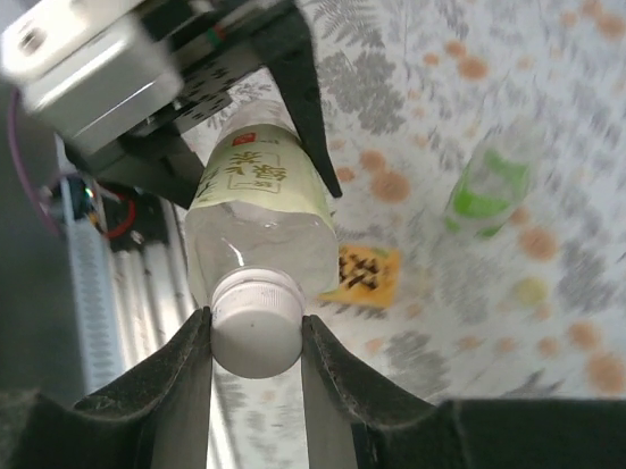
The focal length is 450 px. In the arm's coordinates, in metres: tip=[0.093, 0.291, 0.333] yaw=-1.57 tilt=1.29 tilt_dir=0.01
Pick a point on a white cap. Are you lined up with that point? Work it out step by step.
White cap: at (256, 345)
Spot straight below the gripper: (259, 321)
Offset right in the picture ≈ 0.001 m
Offset up in the picture ≈ -0.017 m
Picture right, in the arm's axes = (cos(yaw), sin(yaw)) = (cos(-1.57), sin(-1.57)) = (0.001, -1.000)
Picture up, in the arm's axes = (-sin(yaw), cos(yaw)) = (1.000, 0.001)
Move = offset right × picture right + offset up × picture up = 0.001 × (0.001, -1.000) + (-0.017) × (1.000, 0.001) = (-0.017, -0.001) m
New position = tip + move = (0.093, 0.291) + (-0.017, -0.001) = (0.076, 0.290) m
Length of the move = √((-0.017)² + (-0.001)²) = 0.017 m
Lined up (within 0.02 m)? 0.017 < 0.02, so yes
